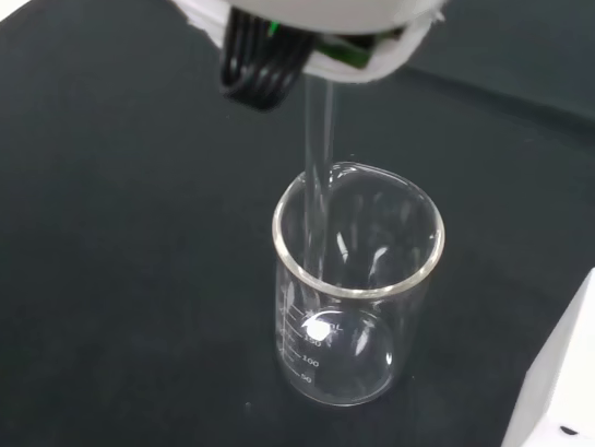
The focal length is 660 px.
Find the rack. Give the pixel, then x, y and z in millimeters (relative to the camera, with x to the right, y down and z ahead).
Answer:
[584,387], at (99, 56, 233)

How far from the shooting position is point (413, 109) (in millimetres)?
462

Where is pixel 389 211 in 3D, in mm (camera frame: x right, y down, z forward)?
(40, -5, 288)

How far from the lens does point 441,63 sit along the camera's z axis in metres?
0.497

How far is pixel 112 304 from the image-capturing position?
0.353 meters

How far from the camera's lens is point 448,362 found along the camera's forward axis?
0.335 metres

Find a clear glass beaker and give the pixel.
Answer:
(358, 284)

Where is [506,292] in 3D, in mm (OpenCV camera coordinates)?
(112, 37, 363)

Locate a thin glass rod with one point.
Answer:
(318, 186)

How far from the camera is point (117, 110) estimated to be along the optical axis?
0.455 m

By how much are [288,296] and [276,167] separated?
0.167 m

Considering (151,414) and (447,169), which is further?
(447,169)

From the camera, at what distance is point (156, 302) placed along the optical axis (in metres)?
0.354

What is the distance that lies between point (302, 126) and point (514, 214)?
14.8 centimetres

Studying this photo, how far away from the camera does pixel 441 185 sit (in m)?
0.415

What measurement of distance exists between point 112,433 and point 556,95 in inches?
14.39

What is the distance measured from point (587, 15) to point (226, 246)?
367mm

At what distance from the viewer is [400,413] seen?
1.040ft

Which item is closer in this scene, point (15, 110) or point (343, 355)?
point (343, 355)
